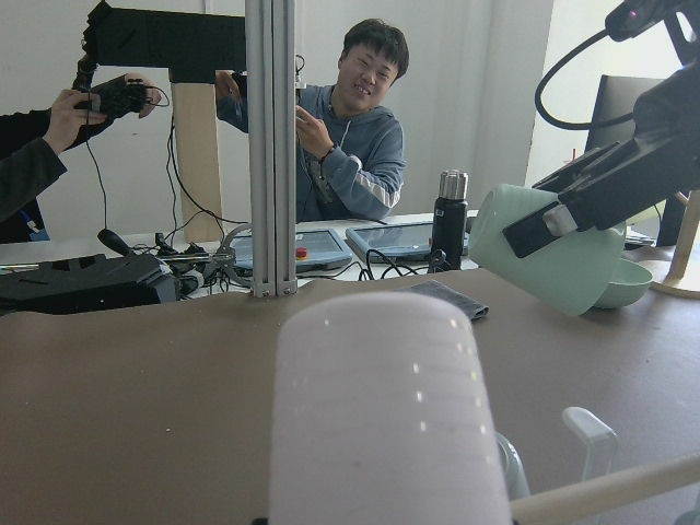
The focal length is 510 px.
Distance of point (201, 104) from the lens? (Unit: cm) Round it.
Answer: 122 cm
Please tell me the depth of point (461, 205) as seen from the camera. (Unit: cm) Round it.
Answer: 107 cm
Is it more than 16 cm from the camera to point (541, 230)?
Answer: yes
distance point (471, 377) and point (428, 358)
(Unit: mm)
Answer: 14 mm
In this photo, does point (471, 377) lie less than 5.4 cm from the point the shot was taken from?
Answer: no
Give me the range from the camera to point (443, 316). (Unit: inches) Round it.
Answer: 5 in
